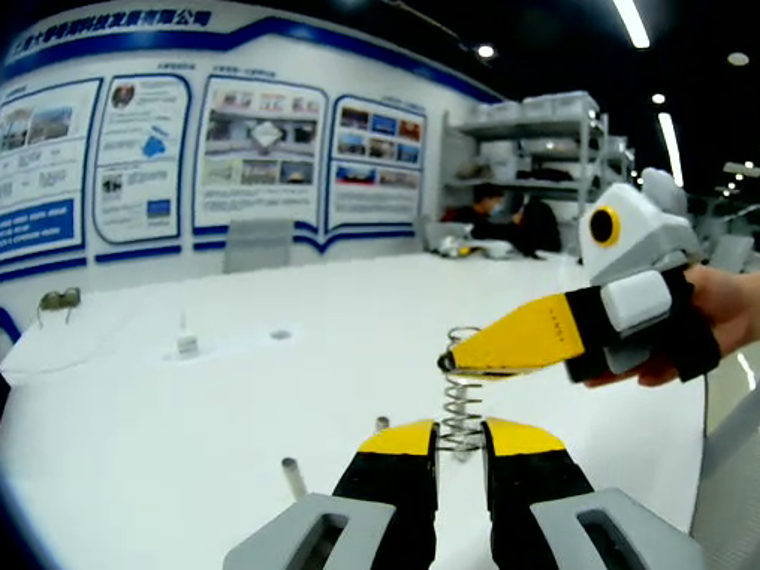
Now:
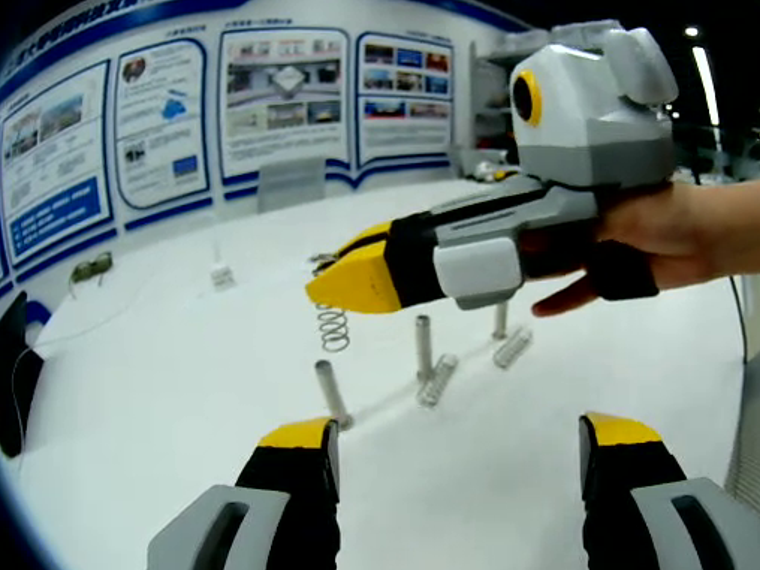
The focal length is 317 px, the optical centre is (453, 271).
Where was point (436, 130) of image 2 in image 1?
[403, 200]
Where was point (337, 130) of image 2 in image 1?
[307, 193]
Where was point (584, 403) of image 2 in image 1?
hidden
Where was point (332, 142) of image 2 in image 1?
[302, 205]
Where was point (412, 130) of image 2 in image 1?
[380, 199]
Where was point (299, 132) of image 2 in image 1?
[271, 191]
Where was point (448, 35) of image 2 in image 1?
[422, 103]
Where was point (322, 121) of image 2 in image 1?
[294, 182]
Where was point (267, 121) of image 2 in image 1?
[241, 176]
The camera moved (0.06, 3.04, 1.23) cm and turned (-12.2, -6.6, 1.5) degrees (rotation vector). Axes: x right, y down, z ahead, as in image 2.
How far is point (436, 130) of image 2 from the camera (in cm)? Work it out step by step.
Match in image 1: (403, 200)
Lens distortion: too large to triangulate
Depth ≈ 263.5 cm
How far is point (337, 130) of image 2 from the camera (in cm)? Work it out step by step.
Match in image 1: (307, 193)
Lens distortion: too large to triangulate
Depth ≈ 205.8 cm
